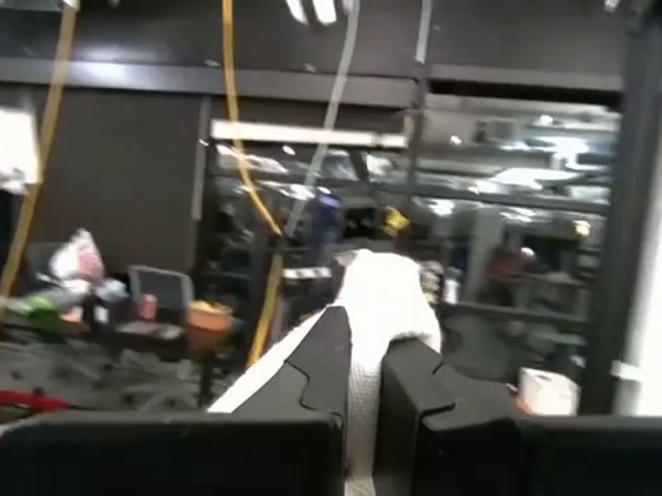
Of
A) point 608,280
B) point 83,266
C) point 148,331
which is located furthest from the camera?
point 83,266

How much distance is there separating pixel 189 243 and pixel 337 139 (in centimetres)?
135.1

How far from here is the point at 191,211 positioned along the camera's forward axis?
3.288 meters

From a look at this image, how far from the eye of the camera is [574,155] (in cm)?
343.9

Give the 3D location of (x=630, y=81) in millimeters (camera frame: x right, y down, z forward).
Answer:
(394, -219, 609)

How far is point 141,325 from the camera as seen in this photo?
2042 mm

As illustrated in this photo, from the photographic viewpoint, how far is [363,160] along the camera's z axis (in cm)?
341.8

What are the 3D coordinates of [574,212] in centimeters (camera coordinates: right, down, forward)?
(182.5, -26.4, 345.5)

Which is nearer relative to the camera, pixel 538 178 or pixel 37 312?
pixel 37 312

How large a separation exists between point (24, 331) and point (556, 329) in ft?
11.384

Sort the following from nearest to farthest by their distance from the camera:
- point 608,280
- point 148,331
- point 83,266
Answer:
point 608,280, point 148,331, point 83,266

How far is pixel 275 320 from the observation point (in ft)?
3.738

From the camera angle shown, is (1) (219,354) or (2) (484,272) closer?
(1) (219,354)

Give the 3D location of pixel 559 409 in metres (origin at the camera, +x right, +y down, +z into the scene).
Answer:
(1.382, 0.986, 2.769)

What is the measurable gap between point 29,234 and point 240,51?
7.038 ft

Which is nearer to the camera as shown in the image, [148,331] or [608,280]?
[608,280]

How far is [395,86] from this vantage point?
326.3 cm

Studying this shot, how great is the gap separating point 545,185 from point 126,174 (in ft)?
10.400

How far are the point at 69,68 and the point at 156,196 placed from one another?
47.21 inches

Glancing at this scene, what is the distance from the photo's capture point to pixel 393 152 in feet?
11.198

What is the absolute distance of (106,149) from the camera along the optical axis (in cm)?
328.6

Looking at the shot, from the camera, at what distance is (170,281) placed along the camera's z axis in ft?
8.386

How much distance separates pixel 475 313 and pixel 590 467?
12.025ft
